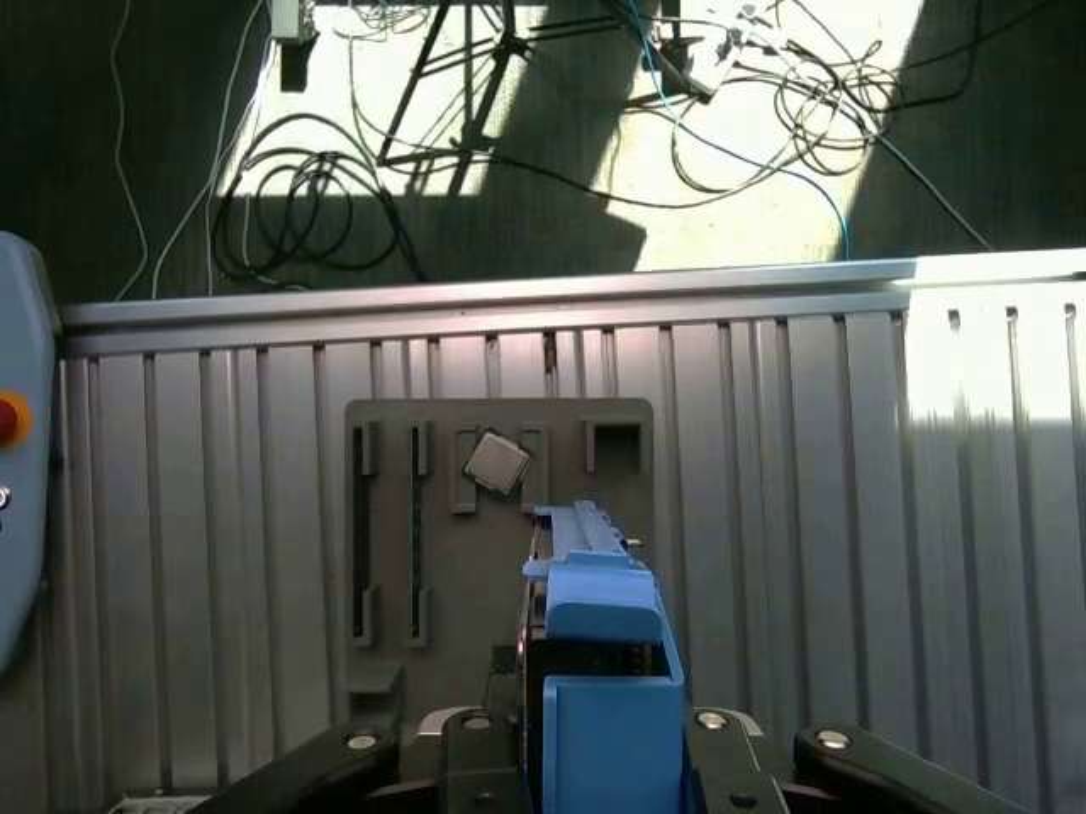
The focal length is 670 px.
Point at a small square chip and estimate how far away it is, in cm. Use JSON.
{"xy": [496, 460], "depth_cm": 43.9}
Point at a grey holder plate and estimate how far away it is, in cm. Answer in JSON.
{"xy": [494, 511], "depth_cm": 44.7}
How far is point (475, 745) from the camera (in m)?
0.102
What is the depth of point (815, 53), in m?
1.315
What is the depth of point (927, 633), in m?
0.453
